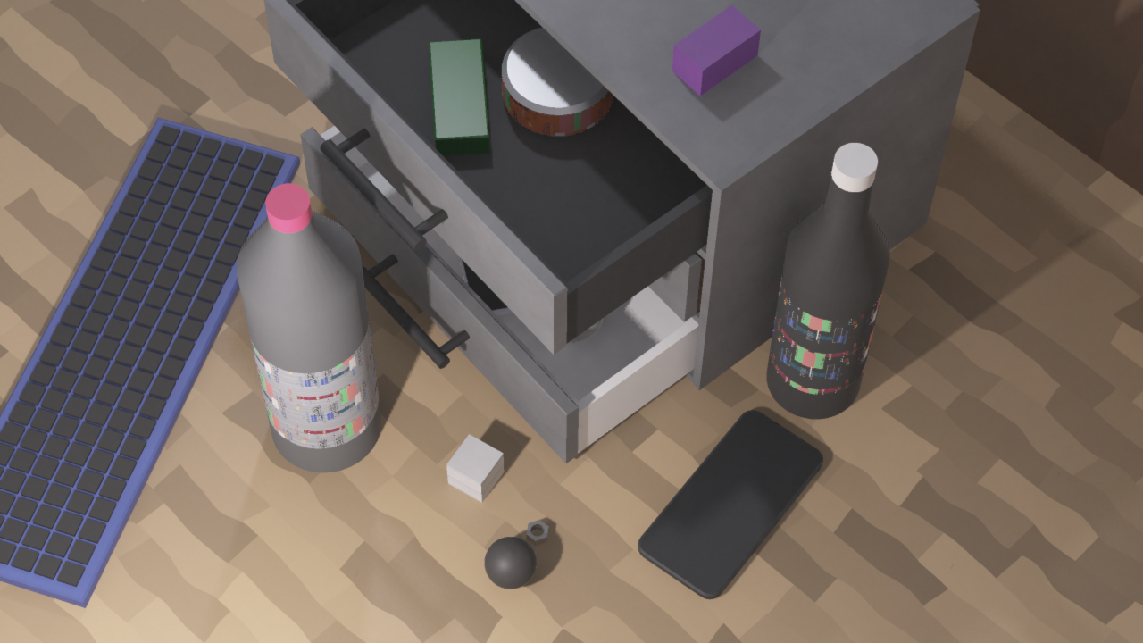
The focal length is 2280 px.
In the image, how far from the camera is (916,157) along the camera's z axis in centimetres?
179.8

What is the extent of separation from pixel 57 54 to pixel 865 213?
779mm

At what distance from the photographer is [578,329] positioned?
64.15 inches

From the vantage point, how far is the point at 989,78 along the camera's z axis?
2.118m

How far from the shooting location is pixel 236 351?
6.061 ft

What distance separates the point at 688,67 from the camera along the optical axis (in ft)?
5.329

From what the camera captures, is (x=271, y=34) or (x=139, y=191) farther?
(x=139, y=191)

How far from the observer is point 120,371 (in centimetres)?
181.7

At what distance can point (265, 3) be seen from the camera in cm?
169.6

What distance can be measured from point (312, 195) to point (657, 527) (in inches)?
16.70

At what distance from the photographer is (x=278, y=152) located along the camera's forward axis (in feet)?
6.344

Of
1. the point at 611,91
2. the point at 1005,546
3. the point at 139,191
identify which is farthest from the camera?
the point at 139,191

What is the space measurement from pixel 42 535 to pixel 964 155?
828mm

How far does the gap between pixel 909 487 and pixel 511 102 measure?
0.433 metres

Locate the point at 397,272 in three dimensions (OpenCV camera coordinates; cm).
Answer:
(-14.1, -3.9, 185.3)

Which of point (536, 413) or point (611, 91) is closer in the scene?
point (611, 91)

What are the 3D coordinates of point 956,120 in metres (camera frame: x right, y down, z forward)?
(0.333, -0.174, 1.974)
